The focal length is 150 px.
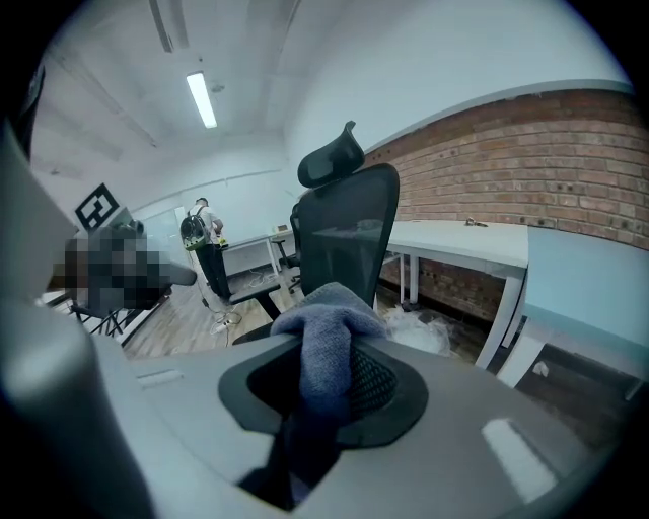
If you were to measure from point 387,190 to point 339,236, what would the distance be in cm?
21.1

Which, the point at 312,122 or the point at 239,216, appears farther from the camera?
the point at 239,216

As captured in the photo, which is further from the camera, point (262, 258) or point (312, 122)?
point (262, 258)

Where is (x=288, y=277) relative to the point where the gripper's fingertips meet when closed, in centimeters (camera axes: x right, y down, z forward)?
(-66.3, 24.4, 250.3)

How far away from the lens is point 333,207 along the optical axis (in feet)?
1.651

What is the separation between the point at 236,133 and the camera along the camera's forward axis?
247.7 centimetres

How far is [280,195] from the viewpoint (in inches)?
125.03

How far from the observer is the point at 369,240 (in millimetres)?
393

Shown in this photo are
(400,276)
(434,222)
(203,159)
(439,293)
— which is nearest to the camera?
(434,222)

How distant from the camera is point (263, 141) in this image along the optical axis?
9.046 ft

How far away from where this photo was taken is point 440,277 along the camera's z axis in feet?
3.335

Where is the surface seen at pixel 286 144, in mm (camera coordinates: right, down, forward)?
(-903, -2574, 2881)

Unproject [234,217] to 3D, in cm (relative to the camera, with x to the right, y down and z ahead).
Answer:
(-194.4, -90.1, 289.0)

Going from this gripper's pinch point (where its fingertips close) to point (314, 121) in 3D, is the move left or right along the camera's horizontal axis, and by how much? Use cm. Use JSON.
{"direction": "left", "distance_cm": 15.7}

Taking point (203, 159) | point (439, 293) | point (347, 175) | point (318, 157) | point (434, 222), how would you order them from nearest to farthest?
point (347, 175), point (318, 157), point (434, 222), point (439, 293), point (203, 159)

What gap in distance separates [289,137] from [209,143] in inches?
69.66

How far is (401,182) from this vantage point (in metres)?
1.101

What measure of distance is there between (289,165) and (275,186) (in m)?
0.565

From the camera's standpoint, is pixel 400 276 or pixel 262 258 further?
pixel 262 258

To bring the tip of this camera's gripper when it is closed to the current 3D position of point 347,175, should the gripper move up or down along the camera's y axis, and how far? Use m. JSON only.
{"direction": "up", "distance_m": 0.321}

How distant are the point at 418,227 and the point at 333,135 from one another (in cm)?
145.9

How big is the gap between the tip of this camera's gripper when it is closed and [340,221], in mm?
415

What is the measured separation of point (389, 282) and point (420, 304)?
416mm

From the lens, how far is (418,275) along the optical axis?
47.35 inches

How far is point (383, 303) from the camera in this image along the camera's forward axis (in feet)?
4.564

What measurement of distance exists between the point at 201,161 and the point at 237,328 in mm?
3424

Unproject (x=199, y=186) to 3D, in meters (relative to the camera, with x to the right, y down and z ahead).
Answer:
(-2.667, -1.550, 2.472)
